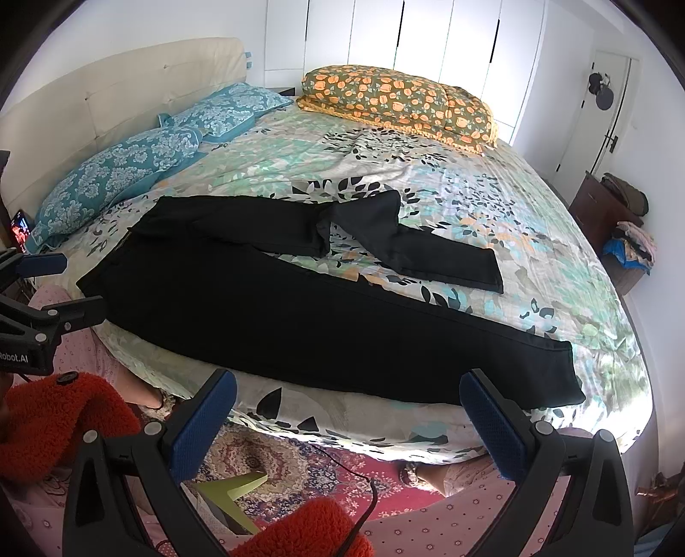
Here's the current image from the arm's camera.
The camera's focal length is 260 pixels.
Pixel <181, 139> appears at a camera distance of 680 mm.
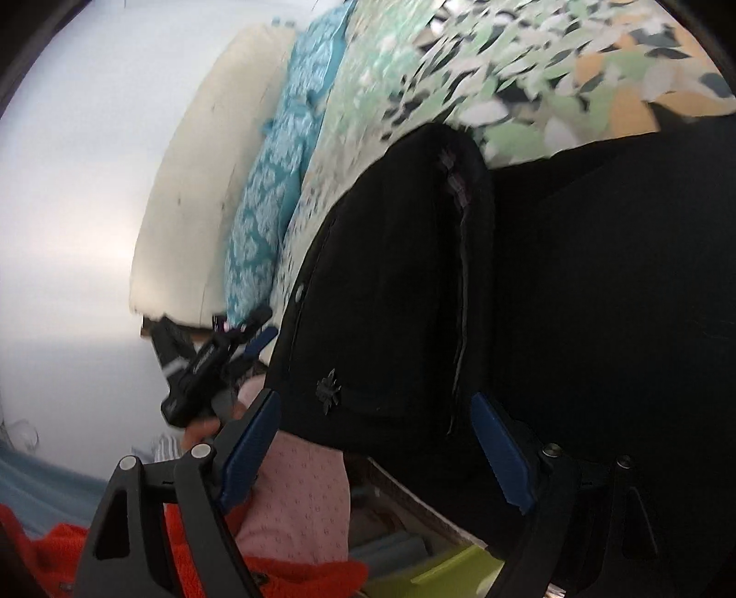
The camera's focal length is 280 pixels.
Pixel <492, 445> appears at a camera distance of 89 mm.
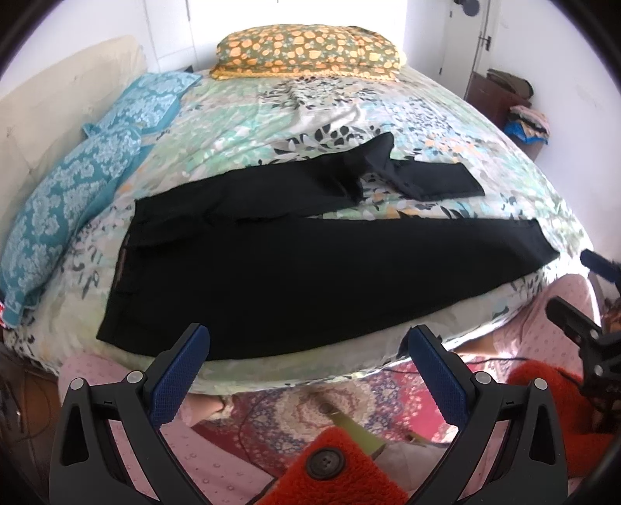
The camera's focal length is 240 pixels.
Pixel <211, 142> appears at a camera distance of 588 mm.
